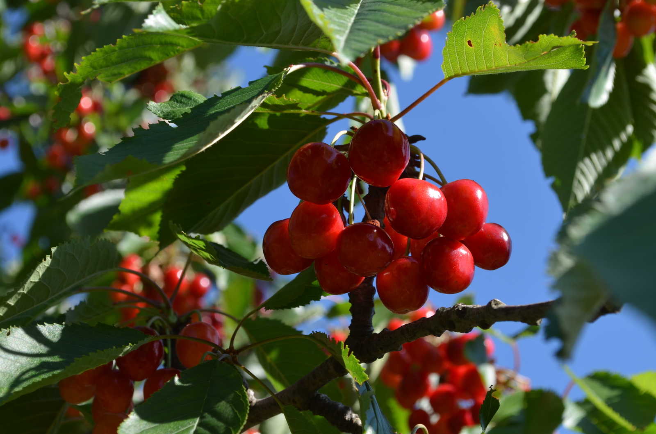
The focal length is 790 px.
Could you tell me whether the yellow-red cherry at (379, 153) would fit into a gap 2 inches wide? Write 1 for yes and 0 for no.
1
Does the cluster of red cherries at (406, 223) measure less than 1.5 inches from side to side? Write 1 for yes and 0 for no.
0
